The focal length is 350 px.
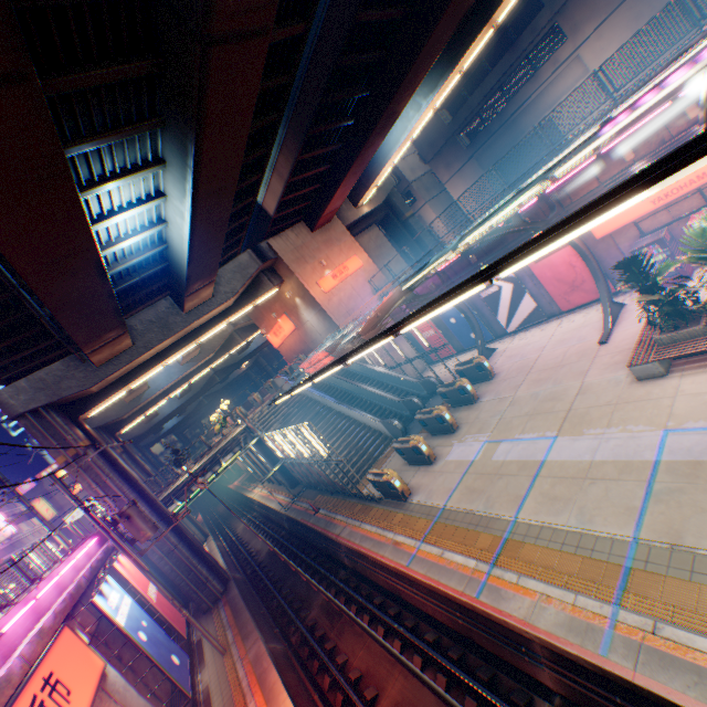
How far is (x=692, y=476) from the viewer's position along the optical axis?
7.52m

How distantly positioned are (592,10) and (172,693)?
148ft

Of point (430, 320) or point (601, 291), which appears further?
point (430, 320)

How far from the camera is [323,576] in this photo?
16516 millimetres

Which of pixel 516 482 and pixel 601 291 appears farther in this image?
pixel 601 291

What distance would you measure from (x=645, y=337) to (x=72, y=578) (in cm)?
2189

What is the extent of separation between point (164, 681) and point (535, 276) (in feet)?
75.1

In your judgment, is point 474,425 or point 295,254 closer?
point 474,425

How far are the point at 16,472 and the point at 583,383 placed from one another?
10052cm

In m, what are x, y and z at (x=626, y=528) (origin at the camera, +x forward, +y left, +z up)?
(7.57, -5.85, -3.75)

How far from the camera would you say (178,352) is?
2264cm

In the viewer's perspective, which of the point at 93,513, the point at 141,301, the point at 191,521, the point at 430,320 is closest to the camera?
the point at 93,513

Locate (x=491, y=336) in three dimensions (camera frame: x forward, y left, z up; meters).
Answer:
(22.59, -8.79, 1.09)

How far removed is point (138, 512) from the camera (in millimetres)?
14172

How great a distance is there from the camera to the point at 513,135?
3362cm

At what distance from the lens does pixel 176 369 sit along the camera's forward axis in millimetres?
33594

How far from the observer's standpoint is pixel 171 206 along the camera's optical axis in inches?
539

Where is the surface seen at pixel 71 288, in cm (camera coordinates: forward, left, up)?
(1179, 941, 216)

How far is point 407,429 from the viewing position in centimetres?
2062

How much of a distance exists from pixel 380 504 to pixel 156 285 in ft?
52.6

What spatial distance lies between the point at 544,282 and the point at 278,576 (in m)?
21.2

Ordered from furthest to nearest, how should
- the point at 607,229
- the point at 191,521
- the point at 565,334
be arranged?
the point at 191,521
the point at 565,334
the point at 607,229

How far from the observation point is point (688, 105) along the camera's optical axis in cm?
1140
